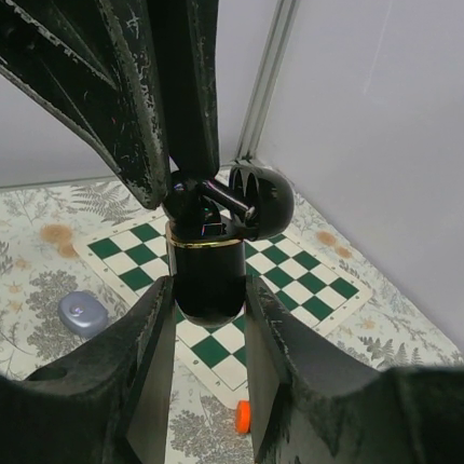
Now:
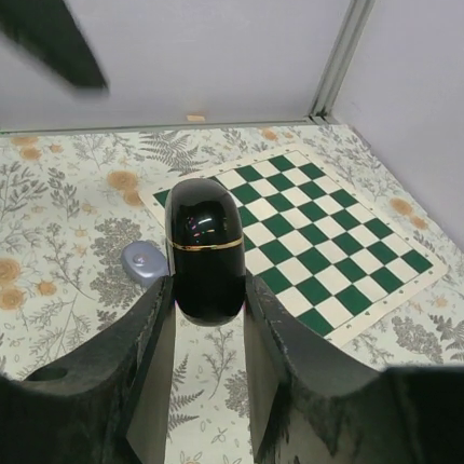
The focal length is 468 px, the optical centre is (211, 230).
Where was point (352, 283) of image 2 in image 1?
hidden
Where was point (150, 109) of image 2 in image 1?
[81, 163]
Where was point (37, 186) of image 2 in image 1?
out of view
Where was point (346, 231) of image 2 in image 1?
[277, 265]
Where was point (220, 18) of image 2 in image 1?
hidden
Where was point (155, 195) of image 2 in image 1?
[90, 246]
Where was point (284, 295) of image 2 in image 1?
[222, 331]
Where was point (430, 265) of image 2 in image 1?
[356, 291]
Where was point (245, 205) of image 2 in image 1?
hidden
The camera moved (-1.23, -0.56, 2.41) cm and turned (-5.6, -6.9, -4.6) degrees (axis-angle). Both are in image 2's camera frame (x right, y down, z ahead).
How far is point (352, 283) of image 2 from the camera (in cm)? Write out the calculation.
Same point in image 1: hidden, so can't triangulate
Depth by eye ≈ 62.2 cm
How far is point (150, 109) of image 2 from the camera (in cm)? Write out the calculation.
Same point in image 1: (81, 163)
Lens distortion: small
With the camera's turn undone = (81, 163) rotated by (5.6, 6.9, 4.6) degrees = (146, 110)
Shift in x = 146 - 150 = -4 px, too small to triangulate
Depth by eye ≈ 86.3 cm
